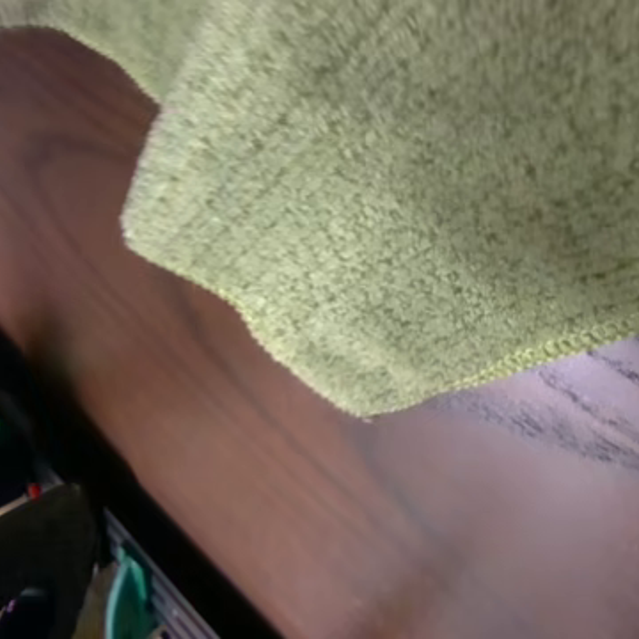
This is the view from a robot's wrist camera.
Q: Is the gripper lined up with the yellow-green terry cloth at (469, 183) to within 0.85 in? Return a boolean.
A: False
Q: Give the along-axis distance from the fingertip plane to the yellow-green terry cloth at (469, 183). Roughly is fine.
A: 3 cm.
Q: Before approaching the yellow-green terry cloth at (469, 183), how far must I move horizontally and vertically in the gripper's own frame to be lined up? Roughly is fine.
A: 2 cm to the right, 5 cm up.
